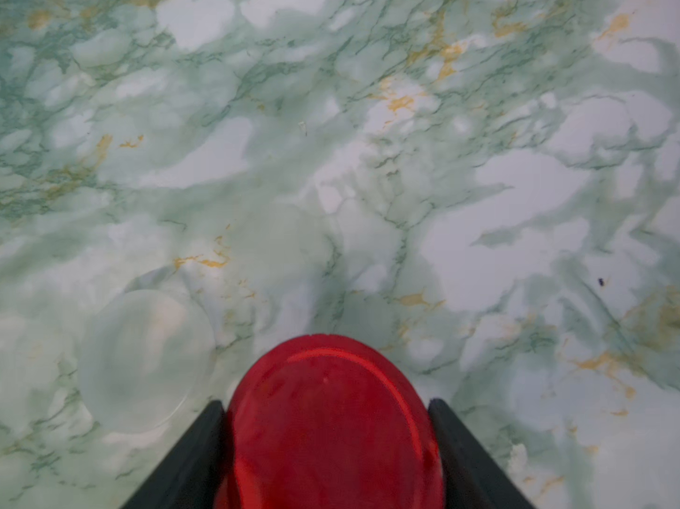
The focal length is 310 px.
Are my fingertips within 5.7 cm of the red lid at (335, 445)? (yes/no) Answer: Yes.
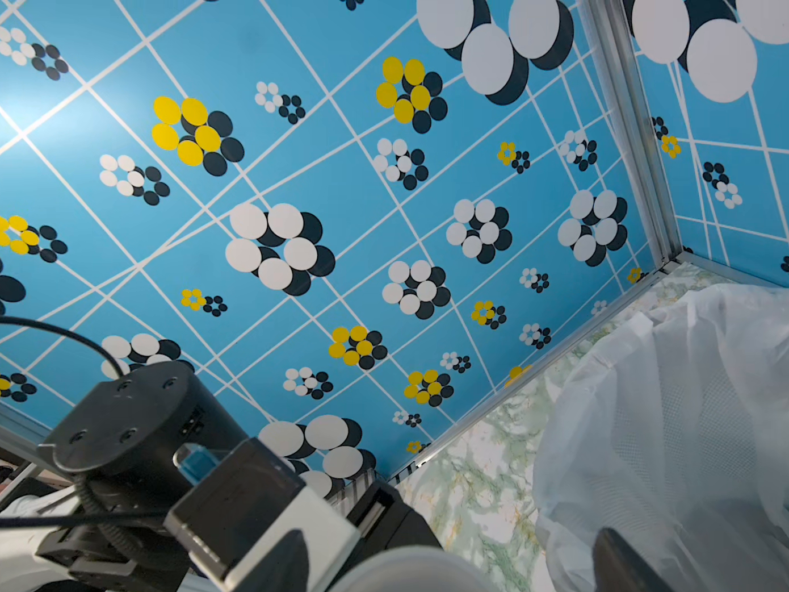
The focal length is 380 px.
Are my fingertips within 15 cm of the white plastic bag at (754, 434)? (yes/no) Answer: No.
